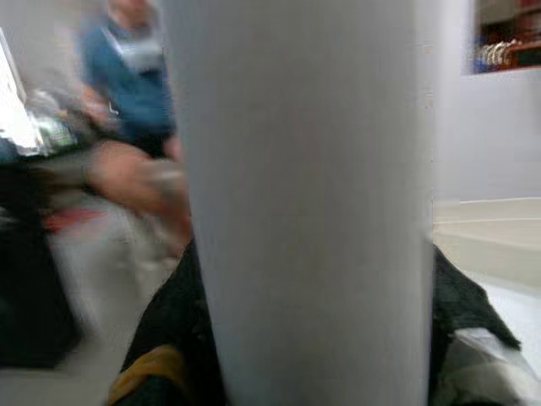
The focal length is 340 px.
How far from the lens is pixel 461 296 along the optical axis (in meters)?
0.064

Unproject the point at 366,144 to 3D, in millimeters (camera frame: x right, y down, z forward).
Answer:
(14, -8, 51)

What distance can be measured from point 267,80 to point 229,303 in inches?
1.39

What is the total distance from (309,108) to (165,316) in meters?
0.044

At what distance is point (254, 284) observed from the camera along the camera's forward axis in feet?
0.177

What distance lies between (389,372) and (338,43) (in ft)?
0.172

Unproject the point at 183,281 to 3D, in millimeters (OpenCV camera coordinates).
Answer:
(-17, 16, 68)

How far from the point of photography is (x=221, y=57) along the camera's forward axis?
1.95 inches

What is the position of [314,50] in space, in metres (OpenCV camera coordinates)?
(0.006, -0.020, 0.046)

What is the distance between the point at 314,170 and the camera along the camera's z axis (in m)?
0.052

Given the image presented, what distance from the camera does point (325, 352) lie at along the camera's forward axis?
2.17 inches

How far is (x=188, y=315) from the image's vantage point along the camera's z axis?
0.203 feet

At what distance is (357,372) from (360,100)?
4.3cm

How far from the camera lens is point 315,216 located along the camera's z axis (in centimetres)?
5.3

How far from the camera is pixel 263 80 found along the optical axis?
0.050 m

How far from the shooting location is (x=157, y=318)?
6.2 cm

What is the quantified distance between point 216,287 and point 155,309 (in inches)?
0.63

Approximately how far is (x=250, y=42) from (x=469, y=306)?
59mm
